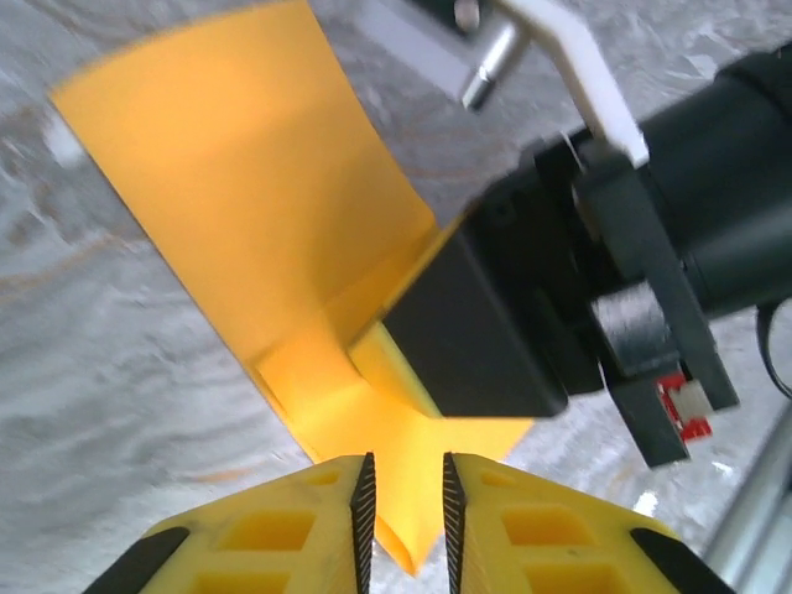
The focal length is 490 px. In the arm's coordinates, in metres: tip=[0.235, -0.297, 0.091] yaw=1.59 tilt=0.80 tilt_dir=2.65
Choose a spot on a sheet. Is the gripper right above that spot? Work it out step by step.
Sheet: at (248, 160)
Spot straight below the gripper: (302, 451)
Error right in the picture ≈ -0.025 m
Error up in the picture ≈ 0.099 m
Picture right, in the arm's axes = (cos(yaw), sin(yaw)) = (cos(1.59), sin(1.59)) = (-0.019, 1.000)
Picture up, in the arm's axes = (-sin(yaw), cos(yaw)) = (-1.000, -0.019)
Move = error right × picture right + error up × picture up = -0.025 × (-0.019, 1.000) + 0.099 × (-1.000, -0.019) = (-0.099, -0.027) m
Target = tip + move = (0.235, -0.297) + (-0.099, -0.027) = (0.136, -0.324) m
Distance to move = √((-0.099)² + (-0.027)²) = 0.103 m
Lined up (within 0.02 m)? 0.103 ≥ 0.02, so no
